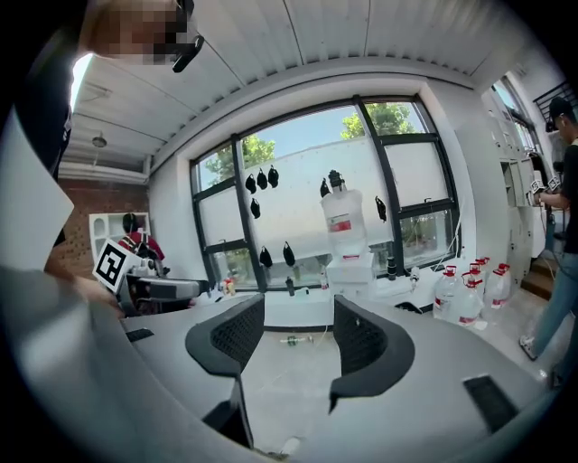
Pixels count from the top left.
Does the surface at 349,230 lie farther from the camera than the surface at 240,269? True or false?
False.
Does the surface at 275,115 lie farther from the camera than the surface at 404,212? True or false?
True.
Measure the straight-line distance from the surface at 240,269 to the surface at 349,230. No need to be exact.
Around 5 feet.
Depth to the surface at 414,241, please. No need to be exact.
Around 4 feet.
